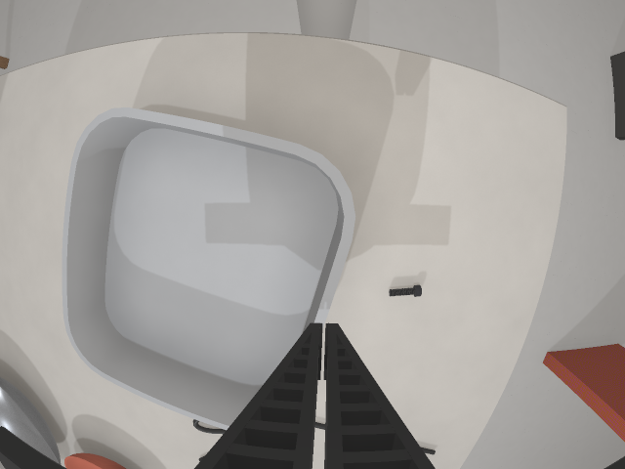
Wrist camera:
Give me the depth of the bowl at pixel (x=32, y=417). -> 20.5 cm from the camera.
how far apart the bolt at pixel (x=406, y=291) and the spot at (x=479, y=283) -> About 5.8 cm, straight-line.
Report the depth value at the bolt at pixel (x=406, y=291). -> 18.8 cm from the camera.
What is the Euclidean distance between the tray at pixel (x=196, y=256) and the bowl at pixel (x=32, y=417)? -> They're about 33.3 cm apart.
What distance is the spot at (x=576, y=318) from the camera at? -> Close to 108.3 cm.
